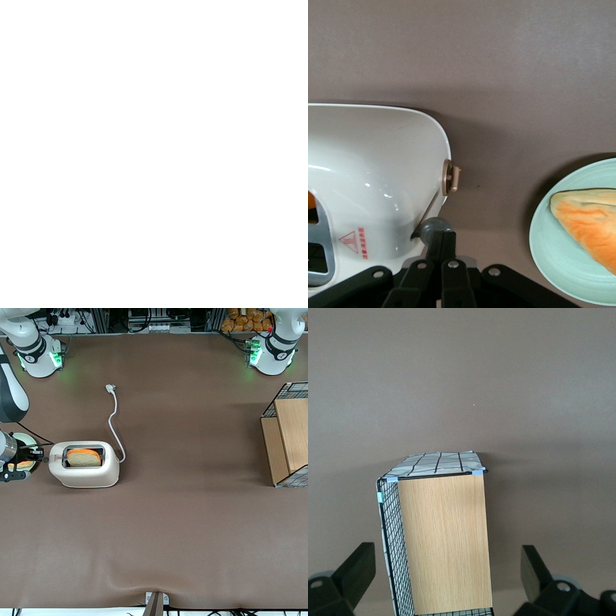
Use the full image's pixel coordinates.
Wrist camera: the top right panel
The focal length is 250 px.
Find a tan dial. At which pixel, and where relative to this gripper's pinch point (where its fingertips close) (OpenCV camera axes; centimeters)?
(451, 178), offset (-0.1, -2.8, 10.6)

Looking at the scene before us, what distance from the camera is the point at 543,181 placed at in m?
0.296

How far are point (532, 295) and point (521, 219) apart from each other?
0.778 feet

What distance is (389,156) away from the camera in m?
0.166

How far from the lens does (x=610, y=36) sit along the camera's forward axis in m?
0.241

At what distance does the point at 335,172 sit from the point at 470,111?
0.561 feet

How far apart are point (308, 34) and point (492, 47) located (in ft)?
0.687

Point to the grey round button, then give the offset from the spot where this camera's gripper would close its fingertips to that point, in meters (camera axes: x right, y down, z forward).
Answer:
(428, 226), offset (-0.013, -0.005, 0.013)

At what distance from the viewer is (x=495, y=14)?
24.9cm

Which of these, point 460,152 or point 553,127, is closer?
point 553,127

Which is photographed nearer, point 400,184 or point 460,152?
point 400,184

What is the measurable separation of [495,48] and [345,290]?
24.5 cm

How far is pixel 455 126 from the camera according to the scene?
11.40 inches

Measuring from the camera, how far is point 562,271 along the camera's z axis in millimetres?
318

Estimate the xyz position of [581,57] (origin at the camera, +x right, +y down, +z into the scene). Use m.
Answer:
(0.122, -0.098, 0.250)

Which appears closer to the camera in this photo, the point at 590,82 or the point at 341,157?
the point at 341,157

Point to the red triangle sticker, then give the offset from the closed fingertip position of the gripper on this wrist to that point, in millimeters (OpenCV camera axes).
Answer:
(352, 242), offset (-60, 3, 2)

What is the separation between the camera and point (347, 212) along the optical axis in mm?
150

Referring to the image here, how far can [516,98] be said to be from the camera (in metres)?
0.271

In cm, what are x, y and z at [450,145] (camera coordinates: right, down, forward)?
(-1.4, -1.0, 29.8)
